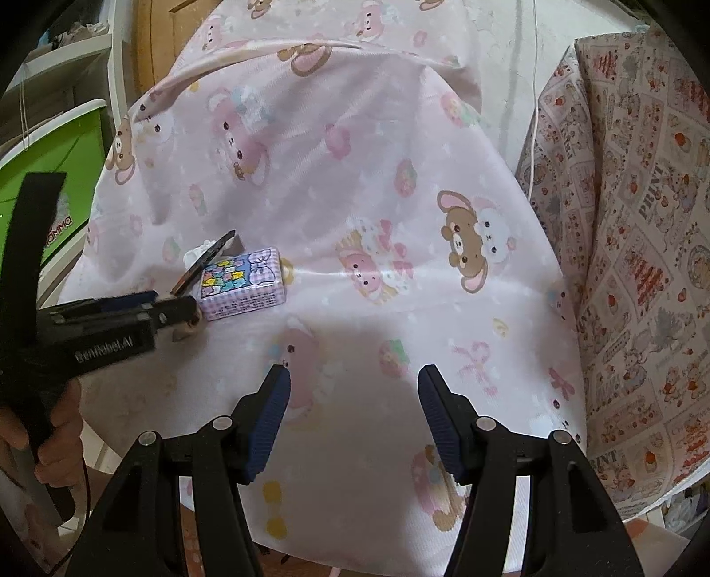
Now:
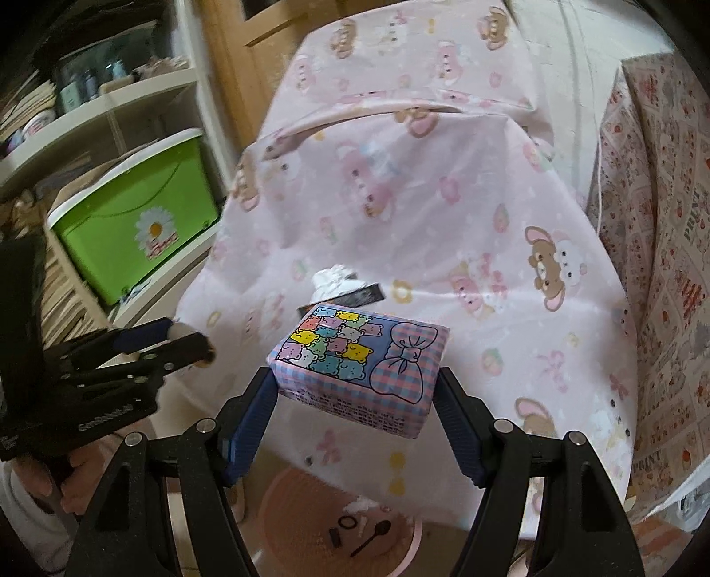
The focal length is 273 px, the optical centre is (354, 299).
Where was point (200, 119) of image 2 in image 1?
[108, 89]
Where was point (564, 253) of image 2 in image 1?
[487, 224]
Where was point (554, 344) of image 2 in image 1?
[474, 333]
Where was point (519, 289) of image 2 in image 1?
[429, 266]
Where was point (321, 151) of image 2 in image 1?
[193, 104]
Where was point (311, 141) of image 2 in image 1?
[185, 94]
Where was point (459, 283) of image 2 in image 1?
[352, 259]
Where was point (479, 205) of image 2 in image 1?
[377, 160]
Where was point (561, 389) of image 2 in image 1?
[488, 390]
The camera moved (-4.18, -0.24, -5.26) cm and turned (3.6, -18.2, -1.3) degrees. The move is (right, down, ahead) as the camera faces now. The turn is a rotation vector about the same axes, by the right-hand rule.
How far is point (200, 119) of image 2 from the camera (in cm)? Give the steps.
Match in image 1: (108, 89)
Lens distortion: too large to triangulate
Depth: about 51.8 cm
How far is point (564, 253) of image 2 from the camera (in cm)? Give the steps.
Match in image 1: (487, 224)
Lens distortion: too large to triangulate
Depth: about 22.7 cm
